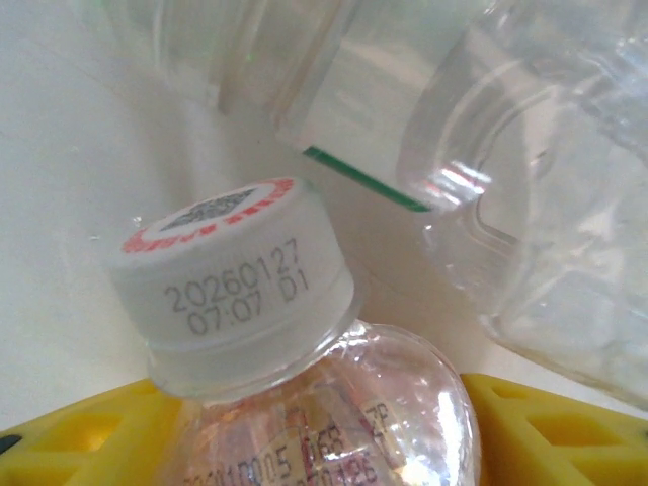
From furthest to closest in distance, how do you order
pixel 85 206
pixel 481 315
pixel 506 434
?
1. pixel 481 315
2. pixel 85 206
3. pixel 506 434

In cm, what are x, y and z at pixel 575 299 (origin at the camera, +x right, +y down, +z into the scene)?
(6.9, 1.6, 10.8)

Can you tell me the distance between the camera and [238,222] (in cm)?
6.5

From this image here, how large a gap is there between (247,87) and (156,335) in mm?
51

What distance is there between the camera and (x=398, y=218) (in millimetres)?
94

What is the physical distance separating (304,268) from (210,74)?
0.145ft

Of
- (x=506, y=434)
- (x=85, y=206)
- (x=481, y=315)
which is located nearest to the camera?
(x=506, y=434)

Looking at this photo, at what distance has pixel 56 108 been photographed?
0.078 m

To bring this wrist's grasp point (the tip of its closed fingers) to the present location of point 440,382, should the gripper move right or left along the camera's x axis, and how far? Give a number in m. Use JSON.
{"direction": "right", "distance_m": 0.020}

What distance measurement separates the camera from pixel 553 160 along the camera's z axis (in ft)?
0.308

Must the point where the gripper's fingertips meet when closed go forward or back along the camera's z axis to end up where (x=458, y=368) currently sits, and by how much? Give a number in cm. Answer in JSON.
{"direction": "forward", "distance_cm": 1.8}

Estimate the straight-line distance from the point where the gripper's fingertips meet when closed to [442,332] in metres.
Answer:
0.034

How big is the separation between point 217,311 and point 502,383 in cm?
5.9

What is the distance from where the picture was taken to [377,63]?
82 millimetres

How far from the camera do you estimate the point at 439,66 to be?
8.4cm

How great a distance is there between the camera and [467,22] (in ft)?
0.267

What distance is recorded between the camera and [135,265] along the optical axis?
6.5 cm

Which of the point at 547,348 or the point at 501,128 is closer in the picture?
the point at 501,128

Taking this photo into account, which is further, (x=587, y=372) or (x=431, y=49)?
(x=587, y=372)

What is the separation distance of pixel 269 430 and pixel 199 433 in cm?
1.4

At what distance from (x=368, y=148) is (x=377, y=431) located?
0.057 metres

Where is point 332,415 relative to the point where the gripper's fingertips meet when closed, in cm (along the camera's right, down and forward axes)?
(0.0, -0.7, -2.9)

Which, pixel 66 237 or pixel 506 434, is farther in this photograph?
pixel 66 237

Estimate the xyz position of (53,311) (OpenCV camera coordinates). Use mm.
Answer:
(-64, 16, 92)

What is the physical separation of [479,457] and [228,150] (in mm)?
76

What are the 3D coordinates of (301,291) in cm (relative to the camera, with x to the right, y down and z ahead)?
(-0.4, 0.8, 6.8)

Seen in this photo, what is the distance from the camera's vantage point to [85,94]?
0.078 meters
